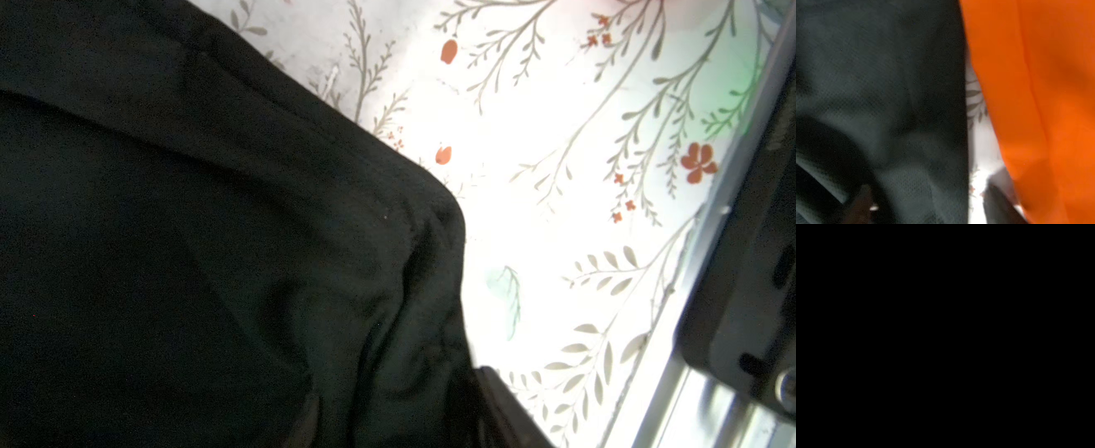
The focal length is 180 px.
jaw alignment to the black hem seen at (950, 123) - Right: 1.0 cm, up: 3.6 cm
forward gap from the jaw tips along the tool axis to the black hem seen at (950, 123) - 1.1 cm
